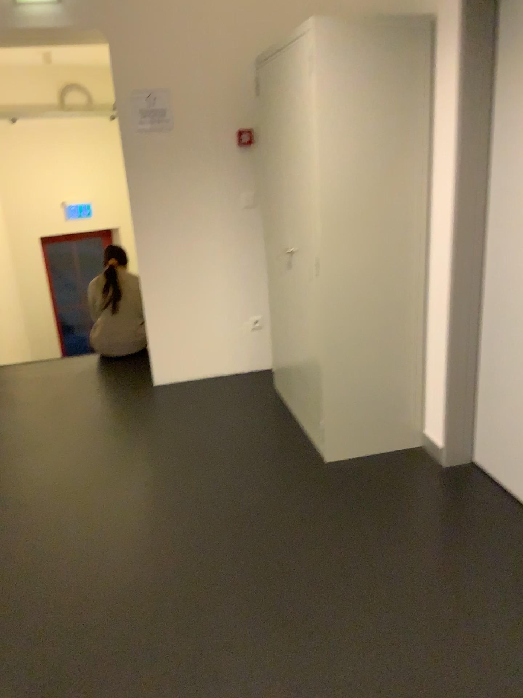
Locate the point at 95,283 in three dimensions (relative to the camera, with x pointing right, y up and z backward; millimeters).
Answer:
(-1261, 441, -4430)

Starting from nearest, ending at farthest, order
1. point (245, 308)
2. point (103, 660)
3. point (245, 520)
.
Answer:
point (103, 660) → point (245, 520) → point (245, 308)

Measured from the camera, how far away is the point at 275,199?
2918mm

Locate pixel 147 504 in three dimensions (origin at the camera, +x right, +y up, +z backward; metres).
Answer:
(-0.50, -0.72, -2.55)

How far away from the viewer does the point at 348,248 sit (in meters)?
2.50

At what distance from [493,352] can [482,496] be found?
0.62m

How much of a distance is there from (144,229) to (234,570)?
221 centimetres

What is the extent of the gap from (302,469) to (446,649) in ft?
3.72

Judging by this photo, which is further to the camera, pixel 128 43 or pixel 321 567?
pixel 128 43

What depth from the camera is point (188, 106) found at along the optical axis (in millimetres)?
3434

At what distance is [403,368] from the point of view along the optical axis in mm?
2768

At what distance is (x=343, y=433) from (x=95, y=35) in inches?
101

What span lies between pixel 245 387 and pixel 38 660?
2.23 meters

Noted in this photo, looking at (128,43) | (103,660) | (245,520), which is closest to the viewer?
(103,660)

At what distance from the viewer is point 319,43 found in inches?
89.4

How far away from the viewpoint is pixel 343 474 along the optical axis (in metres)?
2.69

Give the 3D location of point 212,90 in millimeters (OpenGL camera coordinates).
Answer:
(-284, 1491, -3441)

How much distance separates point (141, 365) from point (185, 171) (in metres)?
1.55

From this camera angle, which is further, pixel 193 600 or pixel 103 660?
pixel 193 600

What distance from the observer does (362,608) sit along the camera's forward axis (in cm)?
189

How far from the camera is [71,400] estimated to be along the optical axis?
3.74 metres

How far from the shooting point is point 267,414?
338 centimetres
